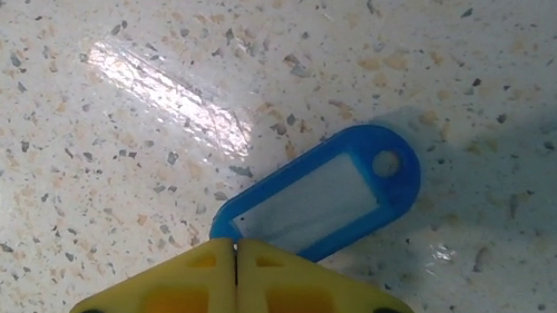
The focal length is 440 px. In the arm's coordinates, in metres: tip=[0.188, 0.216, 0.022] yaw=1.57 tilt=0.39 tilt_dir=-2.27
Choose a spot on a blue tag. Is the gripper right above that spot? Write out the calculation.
Blue tag: pixel (357, 182)
Going straight down, the gripper lands at: (255, 230)
Error right in the image: about 0.023 m
Error up in the image: about 0.017 m
Image right, in the arm's axes = (cos(yaw), sin(yaw)) = (cos(1.57), sin(1.57)) = (0.001, 1.000)
Image up, in the arm's axes = (-sin(yaw), cos(yaw)) = (-1.000, 0.001)
Move = error right * image right + error up * image up = 0.023 * (0.001, 1.000) + 0.017 * (-1.000, 0.001) = (-0.017, 0.023) m
Target = tip + move = (0.188, 0.216) + (-0.017, 0.023) = (0.171, 0.239) m
Length of the move = sqrt((-0.017)^2 + 0.023^2) = 0.029 m
Lined up (within 0.02 m)? 0.029 >= 0.02, so no
